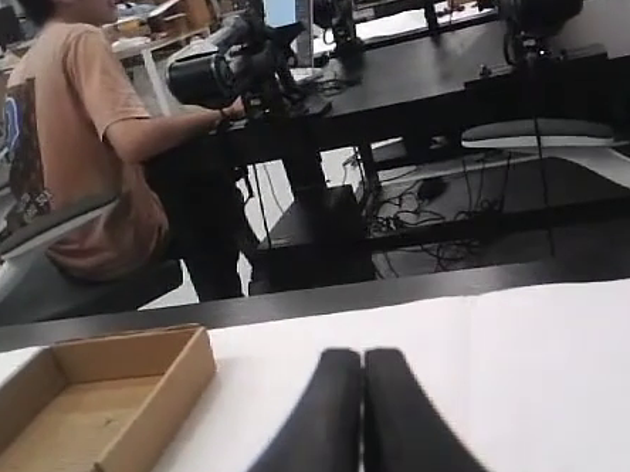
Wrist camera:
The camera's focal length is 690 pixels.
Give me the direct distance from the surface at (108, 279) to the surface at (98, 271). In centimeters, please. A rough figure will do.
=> 3
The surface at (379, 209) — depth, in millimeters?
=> 2747
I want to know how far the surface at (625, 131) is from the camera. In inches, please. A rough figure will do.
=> 48
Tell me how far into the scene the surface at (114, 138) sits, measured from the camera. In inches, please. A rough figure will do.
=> 60
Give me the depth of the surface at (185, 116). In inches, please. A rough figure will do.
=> 59
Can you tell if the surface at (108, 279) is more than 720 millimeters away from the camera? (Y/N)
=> Y
